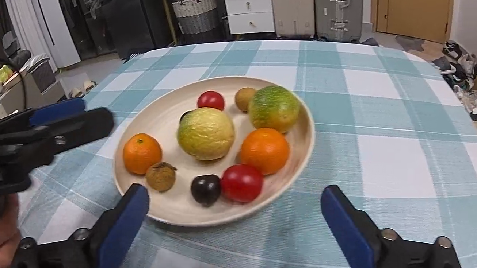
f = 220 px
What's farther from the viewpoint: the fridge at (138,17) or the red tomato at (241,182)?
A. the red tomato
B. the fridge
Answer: B
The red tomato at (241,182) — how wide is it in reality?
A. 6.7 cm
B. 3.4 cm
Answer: B
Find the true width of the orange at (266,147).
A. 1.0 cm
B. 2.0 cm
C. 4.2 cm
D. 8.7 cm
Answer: C
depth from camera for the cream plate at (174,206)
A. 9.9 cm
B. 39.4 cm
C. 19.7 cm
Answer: C
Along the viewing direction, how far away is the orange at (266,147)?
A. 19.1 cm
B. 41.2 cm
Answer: A
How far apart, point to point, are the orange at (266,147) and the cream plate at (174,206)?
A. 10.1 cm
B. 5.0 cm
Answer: A
